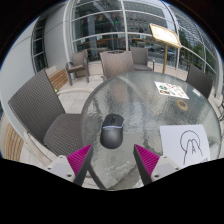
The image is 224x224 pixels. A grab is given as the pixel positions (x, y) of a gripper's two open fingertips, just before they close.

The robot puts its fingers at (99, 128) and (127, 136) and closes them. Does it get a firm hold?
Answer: Yes

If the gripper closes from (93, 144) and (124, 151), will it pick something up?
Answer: No

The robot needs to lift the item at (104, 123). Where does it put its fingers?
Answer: [[99, 128], [127, 132]]

